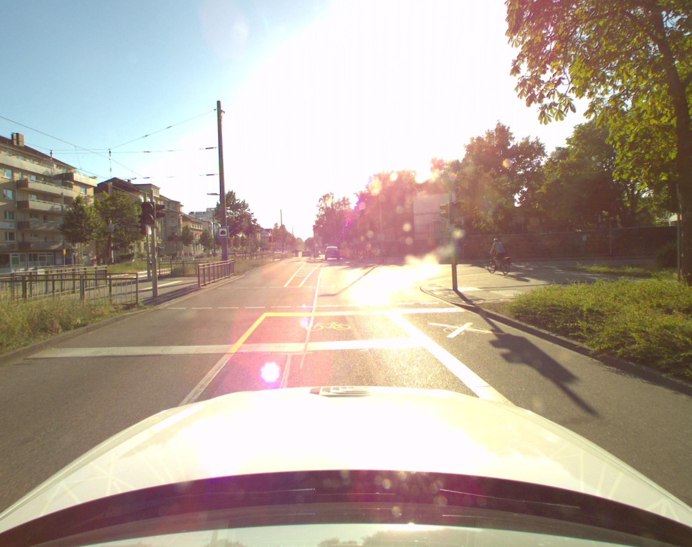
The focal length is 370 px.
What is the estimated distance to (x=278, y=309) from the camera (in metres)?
9.49

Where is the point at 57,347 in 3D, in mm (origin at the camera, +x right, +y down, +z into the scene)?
(-4621, 1168, 5880)

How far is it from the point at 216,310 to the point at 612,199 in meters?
34.0

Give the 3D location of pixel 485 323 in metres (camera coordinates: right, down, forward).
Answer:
(2.74, 0.95, 7.44)

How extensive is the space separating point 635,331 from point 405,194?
6520 centimetres

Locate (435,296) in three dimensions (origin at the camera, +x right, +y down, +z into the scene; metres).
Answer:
(2.78, 0.70, 11.65)

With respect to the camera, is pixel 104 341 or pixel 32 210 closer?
pixel 104 341

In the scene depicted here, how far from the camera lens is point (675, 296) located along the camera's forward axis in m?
6.53

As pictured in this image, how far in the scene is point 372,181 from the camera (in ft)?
243

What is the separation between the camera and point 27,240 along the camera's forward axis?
164 feet

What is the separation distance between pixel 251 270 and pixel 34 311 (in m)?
17.6

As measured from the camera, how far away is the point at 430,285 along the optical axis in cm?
1460

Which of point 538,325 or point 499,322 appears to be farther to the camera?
point 499,322

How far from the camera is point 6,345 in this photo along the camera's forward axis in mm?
5816

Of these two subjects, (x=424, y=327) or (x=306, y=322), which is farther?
(x=306, y=322)

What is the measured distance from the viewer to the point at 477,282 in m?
15.1

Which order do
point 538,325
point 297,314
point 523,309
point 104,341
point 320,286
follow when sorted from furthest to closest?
1. point 320,286
2. point 297,314
3. point 523,309
4. point 538,325
5. point 104,341

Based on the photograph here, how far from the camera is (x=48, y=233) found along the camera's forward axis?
53.8m

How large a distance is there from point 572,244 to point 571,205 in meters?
3.37

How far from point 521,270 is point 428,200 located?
113 feet

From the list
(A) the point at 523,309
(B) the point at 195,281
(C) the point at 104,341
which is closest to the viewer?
(C) the point at 104,341

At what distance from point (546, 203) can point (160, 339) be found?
68.9 metres

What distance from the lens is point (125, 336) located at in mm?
6741
